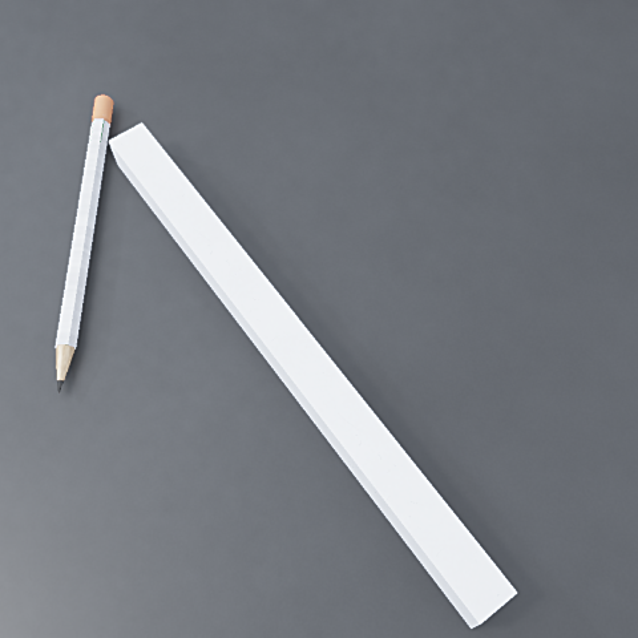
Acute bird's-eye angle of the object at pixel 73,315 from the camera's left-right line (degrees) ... 90 degrees
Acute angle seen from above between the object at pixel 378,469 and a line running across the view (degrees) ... 54 degrees
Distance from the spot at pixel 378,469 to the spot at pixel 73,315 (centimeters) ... 12cm
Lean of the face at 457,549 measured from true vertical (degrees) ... 90 degrees
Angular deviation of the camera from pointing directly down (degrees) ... 26 degrees
